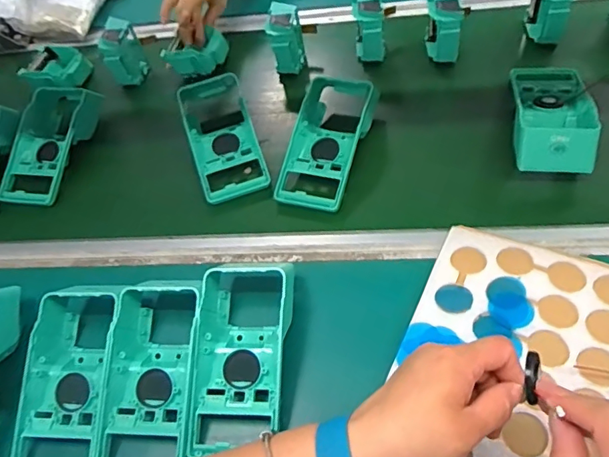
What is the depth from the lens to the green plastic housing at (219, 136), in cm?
63.7
